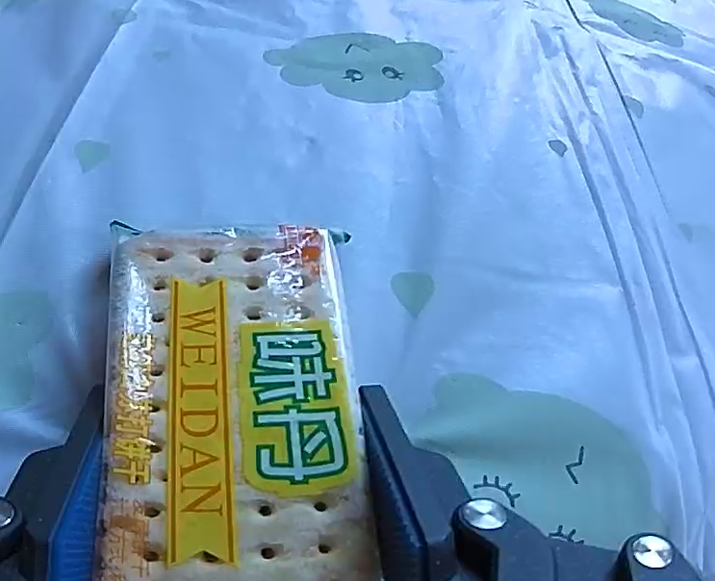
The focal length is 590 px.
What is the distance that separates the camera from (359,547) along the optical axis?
9.3cm

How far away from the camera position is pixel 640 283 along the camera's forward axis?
0.168m

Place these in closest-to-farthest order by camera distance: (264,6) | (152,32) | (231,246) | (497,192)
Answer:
(231,246) < (497,192) < (152,32) < (264,6)

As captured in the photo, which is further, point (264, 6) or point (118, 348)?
point (264, 6)

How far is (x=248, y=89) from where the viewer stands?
18.8cm

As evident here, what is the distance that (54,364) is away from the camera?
12.0cm

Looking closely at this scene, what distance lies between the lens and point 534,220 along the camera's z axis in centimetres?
17.4

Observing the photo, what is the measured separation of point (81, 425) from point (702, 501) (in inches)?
5.79

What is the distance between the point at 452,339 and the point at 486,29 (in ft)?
0.519

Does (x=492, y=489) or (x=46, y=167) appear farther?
(x=46, y=167)

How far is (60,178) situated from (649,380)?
0.175m

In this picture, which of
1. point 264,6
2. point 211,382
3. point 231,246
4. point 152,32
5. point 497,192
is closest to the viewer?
point 211,382

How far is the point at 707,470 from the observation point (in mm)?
134

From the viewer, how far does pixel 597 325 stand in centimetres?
15.5

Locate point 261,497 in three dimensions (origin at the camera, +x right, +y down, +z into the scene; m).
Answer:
(-0.015, 0.035, 0.095)

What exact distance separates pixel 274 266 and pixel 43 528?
7.4 cm

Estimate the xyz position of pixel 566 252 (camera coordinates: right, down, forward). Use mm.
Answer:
(63, -10, 169)

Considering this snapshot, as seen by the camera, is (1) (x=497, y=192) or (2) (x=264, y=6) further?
(2) (x=264, y=6)

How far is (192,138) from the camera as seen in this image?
6.71 inches

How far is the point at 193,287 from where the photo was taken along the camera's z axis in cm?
12.0

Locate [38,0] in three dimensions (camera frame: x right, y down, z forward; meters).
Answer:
(-0.134, -0.126, 0.205)

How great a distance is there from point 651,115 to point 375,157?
13.6 centimetres

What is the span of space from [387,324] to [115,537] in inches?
3.18
